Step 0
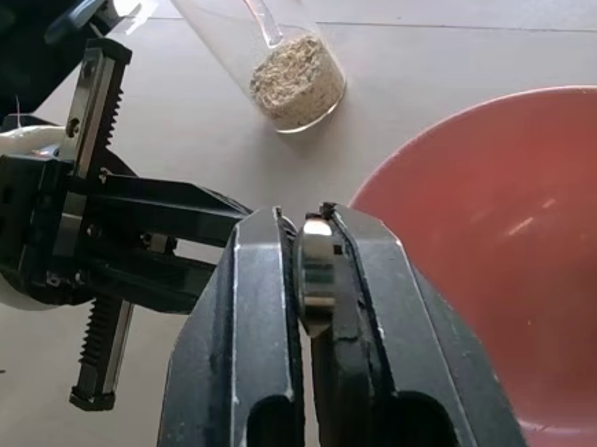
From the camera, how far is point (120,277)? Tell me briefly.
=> Its depth is about 161mm.
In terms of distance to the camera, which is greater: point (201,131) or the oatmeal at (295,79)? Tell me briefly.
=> Point (201,131) lies farther out.
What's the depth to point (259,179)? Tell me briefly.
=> The camera is 360mm from point (259,179).
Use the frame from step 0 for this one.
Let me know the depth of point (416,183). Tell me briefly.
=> Its depth is about 229mm.
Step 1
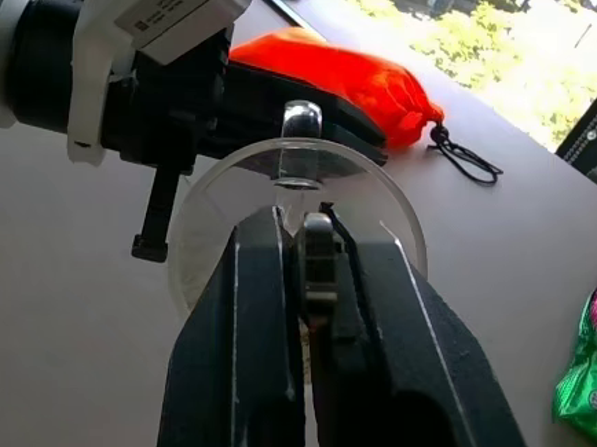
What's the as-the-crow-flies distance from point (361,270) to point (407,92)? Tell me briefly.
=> Close to 428mm.
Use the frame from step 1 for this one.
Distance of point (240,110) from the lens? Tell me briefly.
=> Roughly 198mm.
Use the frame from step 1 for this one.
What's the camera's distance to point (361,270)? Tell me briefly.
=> Looks like 75mm.
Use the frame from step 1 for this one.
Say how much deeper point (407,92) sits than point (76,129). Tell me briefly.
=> 295mm behind.
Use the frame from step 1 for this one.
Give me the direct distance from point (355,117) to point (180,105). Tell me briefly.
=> Somewhere around 77mm.
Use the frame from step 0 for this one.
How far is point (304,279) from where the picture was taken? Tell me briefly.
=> I'd estimate 74mm.
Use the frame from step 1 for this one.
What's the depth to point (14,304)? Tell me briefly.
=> Depth: 274mm.
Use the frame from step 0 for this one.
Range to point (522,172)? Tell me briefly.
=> Estimated at 214mm.
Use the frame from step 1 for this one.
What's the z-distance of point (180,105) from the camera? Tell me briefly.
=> Depth: 182mm.
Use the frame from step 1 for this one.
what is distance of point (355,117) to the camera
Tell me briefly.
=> I'd estimate 225mm.
